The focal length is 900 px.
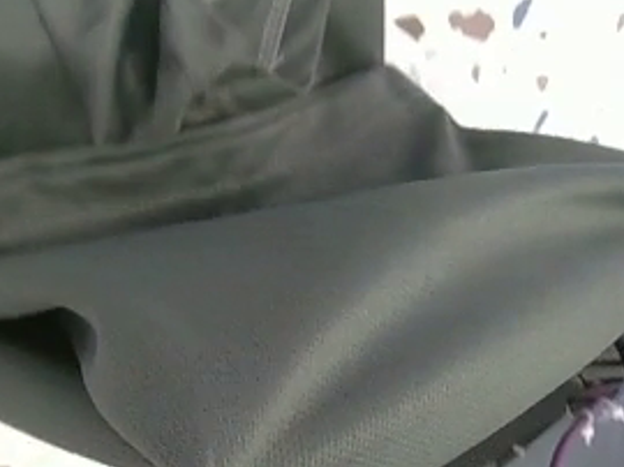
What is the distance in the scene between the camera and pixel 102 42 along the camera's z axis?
0.914 feet

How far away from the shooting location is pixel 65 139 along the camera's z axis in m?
0.278

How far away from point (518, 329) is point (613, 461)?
43.8 cm

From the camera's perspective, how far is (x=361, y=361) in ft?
0.589

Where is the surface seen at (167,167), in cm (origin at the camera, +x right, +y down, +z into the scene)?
(-4.6, -2.0, 28.9)

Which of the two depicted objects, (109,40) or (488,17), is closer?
(109,40)

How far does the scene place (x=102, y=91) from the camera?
11.02 inches

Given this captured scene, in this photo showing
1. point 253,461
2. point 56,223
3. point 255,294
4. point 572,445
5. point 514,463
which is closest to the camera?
point 253,461

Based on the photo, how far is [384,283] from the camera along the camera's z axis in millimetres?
196

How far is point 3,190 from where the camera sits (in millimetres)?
257

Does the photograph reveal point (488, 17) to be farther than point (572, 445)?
No

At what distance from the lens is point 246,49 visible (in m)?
0.309

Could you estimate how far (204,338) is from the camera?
0.170m

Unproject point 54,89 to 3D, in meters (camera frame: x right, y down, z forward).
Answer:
(-0.077, -0.043, 0.271)

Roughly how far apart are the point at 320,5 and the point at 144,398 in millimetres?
209

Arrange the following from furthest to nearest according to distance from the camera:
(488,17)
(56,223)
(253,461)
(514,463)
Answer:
(514,463) > (488,17) > (56,223) > (253,461)

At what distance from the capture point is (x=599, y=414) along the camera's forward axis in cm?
56.4

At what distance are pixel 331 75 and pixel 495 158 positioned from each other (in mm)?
73

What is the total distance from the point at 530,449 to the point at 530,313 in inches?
12.97

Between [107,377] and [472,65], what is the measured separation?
28.1cm

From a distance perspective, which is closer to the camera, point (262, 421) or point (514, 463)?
point (262, 421)

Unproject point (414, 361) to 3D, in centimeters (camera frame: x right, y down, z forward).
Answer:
(2.1, 2.7, 18.7)

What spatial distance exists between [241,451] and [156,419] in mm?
17
